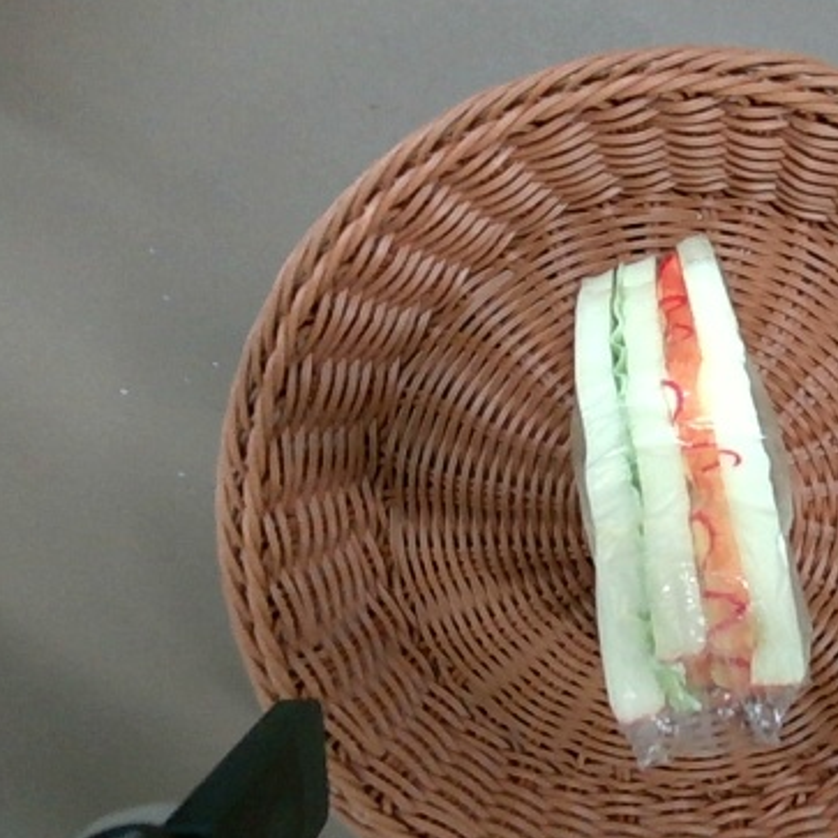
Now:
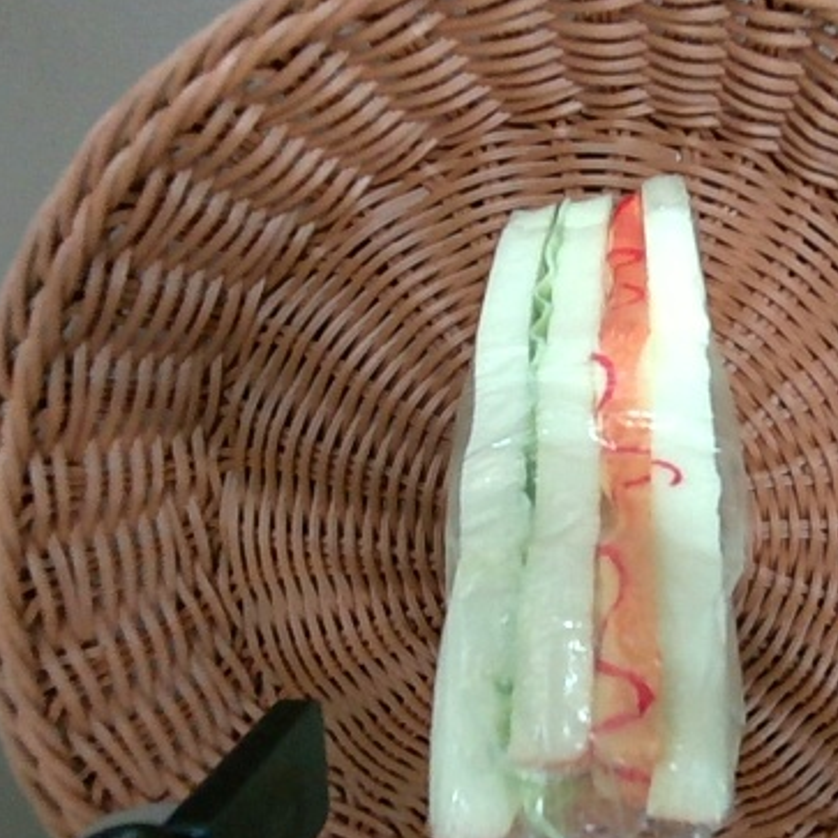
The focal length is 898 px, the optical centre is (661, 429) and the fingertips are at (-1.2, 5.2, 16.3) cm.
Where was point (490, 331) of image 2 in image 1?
[584, 374]
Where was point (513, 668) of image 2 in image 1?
[649, 601]
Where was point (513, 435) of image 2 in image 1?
[617, 447]
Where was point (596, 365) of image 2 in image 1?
[667, 389]
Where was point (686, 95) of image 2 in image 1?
[699, 171]
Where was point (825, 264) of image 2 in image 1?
[825, 280]
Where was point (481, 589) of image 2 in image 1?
[617, 554]
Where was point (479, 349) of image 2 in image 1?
[577, 389]
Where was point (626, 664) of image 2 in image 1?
[723, 589]
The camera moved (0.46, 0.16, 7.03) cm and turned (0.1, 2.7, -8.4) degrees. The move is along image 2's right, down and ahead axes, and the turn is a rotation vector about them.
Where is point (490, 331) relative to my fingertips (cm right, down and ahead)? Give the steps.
In image 1: (584, 374)
Lens distortion: small
Corrected for the turn = (584, 374) rotated by (-0.1, -2.7, 8.4) degrees = (550, 361)
Parallax in x = 550 - 490 = 60 px
Pixels from centre = 550 - 661 = -111 px
Depth = (focal length * move right - pixels from centre * move ahead) / parallax = (898 * 0.46 - (-111) * 7.03) / 60 = (413.08 - (-780.33)) / 60 = 1193.41 / 60 = 19.9 cm
Right of the camera = (x - centre x) * depth / focal length = (490 - 661) * 19.9 / 898 = -3.8 cm
Down from the camera = (y - centre y) * depth / focal length = (331 - 429) * 19.9 / 898 = -2.2 cm
Offset = (right, down, depth) - fingertips = (-3.8, -2.2, 19.9) - (-1.2, 5.2, 16.3) = (-2.6, -7.4, 3.6) cm
Would the fingertips close on that exact spot? no
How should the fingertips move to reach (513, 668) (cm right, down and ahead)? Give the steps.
In image 1: (649, 601)
Lens distortion: small
Corrected for the turn = (649, 601) rotated by (-0.1, -2.7, 8.4) degrees = (582, 596)
Parallax in y = 596 - 668 = -72 px
Pixels from centre = 596 - 429 = 167 px
Depth = (focal length * move down - pixels from centre * move ahead) / parallax = (898 * 0.16 - 167 * 7.03) / (-72) = (143.68 - 1174.01) / (-72) = -1030.33 / (-72) = 14.3 cm
Right of the camera = (x - centre x) * depth / focal length = (513 - 661) * 14.3 / 898 = -2.4 cm
Down from the camera = (y - centre y) * depth / focal length = (668 - 429) * 14.3 / 898 = 3.8 cm
Offset = (right, down, depth) - fingertips = (-2.4, 3.8, 14.3) - (-1.2, 5.2, 16.3) = (-1.2, -1.4, -2.0) cm
Would the fingertips close on that exact spot? maybe
